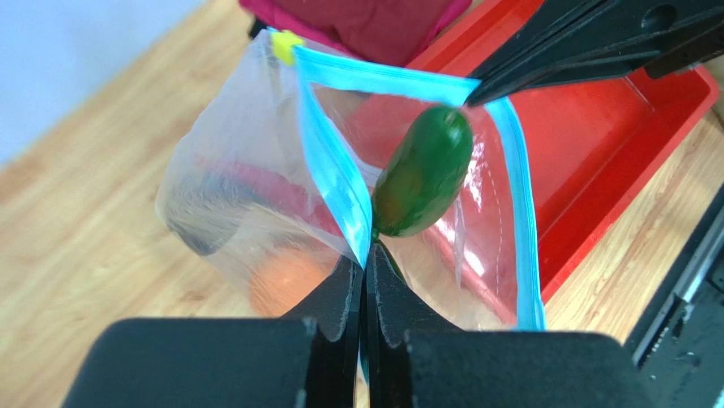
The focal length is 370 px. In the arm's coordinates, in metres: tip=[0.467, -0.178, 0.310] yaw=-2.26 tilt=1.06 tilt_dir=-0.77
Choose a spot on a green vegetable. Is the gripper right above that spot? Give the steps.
Green vegetable: pixel (438, 134)
Spot straight below the gripper: (329, 266)
Offset right in the picture ≈ 0.027 m
Offset up in the picture ≈ 0.047 m
Picture right, in the arm's axes = (cos(yaw), sin(yaw)) = (cos(-2.26), sin(-2.26)) = (-0.636, -0.772)
Picture up, in the arm's axes = (-sin(yaw), cos(yaw)) = (0.772, -0.636)
Move = offset right × picture right + offset up × picture up = 0.027 × (-0.636, -0.772) + 0.047 × (0.772, -0.636) = (0.019, -0.051) m
Target = tip + move = (0.467, -0.178) + (0.019, -0.051) = (0.486, -0.229) m
Distance to move = √(0.019² + (-0.051)²) = 0.054 m
Lined up (within 0.02 m)? 0.054 ≥ 0.02, so no
